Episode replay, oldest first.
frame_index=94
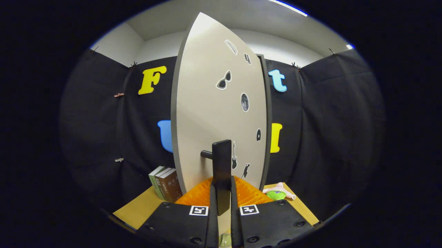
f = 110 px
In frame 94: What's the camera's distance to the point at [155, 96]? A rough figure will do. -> 30 inches
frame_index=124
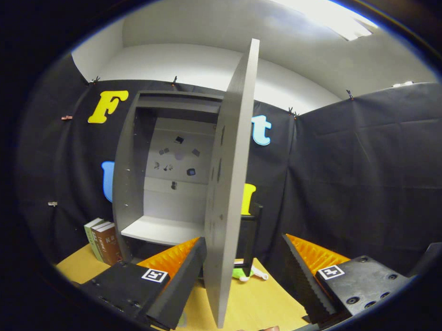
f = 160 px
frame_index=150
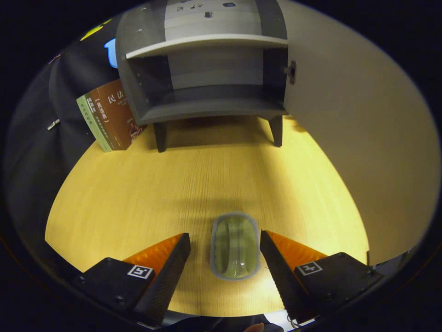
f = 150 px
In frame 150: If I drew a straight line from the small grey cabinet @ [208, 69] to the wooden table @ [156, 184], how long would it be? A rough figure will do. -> 20 inches
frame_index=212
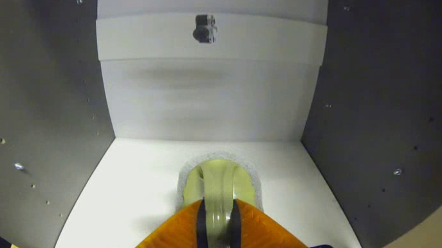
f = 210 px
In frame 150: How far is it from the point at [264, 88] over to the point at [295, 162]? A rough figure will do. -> 13 inches
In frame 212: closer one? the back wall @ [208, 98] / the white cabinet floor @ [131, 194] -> the white cabinet floor
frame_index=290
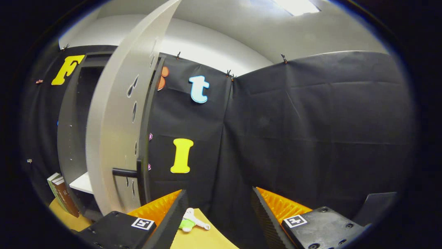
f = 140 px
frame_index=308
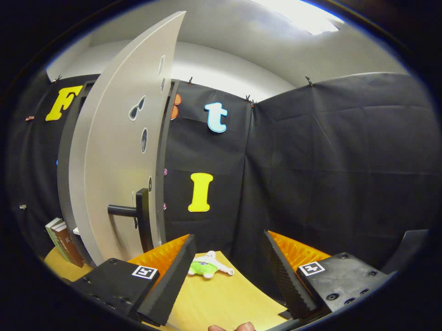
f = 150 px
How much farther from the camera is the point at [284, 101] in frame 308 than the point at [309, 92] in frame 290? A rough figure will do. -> 14 inches
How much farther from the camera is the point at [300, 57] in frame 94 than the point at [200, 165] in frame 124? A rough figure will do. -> 8 inches
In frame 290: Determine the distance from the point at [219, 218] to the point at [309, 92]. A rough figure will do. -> 66 inches
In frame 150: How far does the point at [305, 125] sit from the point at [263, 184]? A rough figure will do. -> 6 inches
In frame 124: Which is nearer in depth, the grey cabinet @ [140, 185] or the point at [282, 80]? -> the grey cabinet @ [140, 185]
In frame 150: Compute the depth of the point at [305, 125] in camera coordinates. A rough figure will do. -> 9 inches
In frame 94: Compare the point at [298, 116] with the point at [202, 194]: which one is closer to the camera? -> the point at [202, 194]
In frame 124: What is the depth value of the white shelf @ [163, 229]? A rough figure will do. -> 24 inches
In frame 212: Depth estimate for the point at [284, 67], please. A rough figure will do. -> 11 inches
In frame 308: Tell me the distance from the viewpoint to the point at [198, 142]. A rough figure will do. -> 50 inches
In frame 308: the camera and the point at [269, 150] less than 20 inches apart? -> nope
